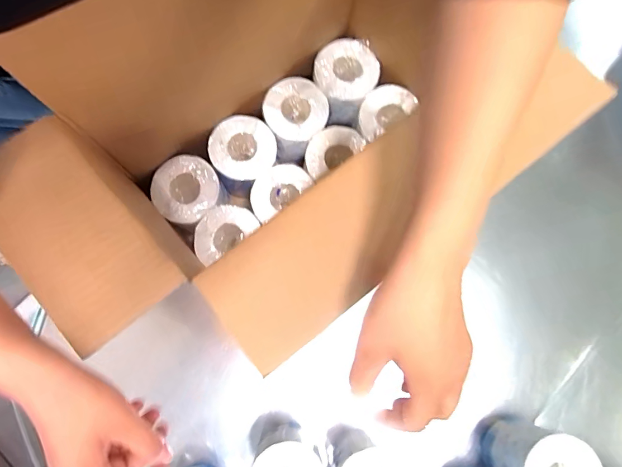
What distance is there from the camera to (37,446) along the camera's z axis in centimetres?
57.4

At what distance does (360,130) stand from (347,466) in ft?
1.525

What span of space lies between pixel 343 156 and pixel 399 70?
0.498ft

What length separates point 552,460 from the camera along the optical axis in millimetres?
519

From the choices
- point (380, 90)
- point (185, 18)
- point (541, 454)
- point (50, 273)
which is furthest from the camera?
point (380, 90)

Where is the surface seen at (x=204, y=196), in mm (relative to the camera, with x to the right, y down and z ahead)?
(-152, -53, 551)

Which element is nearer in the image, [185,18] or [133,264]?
[133,264]

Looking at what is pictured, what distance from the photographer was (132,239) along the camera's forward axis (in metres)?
0.327

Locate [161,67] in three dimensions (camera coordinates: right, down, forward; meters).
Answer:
(-0.166, -0.183, 0.429)

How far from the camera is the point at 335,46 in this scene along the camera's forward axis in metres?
0.613

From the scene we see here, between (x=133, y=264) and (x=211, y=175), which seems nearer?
(x=133, y=264)

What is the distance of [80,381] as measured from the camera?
0.272 meters

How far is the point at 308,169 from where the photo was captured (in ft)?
1.905

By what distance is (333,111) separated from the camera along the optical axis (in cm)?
62.9

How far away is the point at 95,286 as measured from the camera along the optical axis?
1.033ft

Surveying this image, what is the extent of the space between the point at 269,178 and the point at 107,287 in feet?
0.998

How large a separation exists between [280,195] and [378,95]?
0.214 metres

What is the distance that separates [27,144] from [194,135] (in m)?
0.269

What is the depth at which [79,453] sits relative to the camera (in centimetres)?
25.7

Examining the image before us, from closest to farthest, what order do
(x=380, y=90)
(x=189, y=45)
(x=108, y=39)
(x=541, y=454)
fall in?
(x=108, y=39), (x=189, y=45), (x=541, y=454), (x=380, y=90)

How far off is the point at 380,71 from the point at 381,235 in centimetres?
37.6

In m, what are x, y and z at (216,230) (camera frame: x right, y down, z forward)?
(-0.134, -0.005, 0.543)

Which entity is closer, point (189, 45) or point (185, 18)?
point (185, 18)
